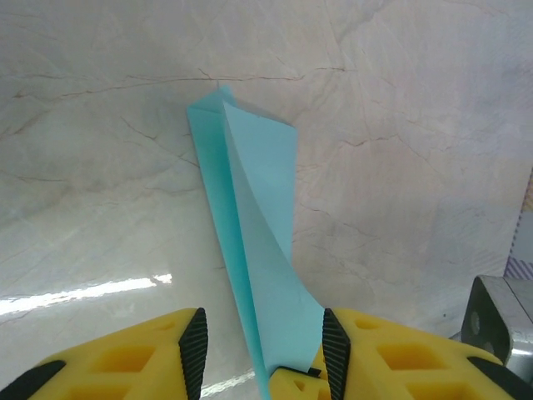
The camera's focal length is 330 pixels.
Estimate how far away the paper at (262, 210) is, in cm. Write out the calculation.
Actual span: about 13.7 cm
Edge pixels: (238, 109), (302, 370)
Span in the image = sqrt((302 - 238)^2 + (370 - 109)^2) = 269 px
Depth = focal length * actual span / span in the image = 330 * 13.7 / 269 = 16.8 cm
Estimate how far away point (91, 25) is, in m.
0.121
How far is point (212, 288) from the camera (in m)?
0.182
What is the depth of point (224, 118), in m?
0.161
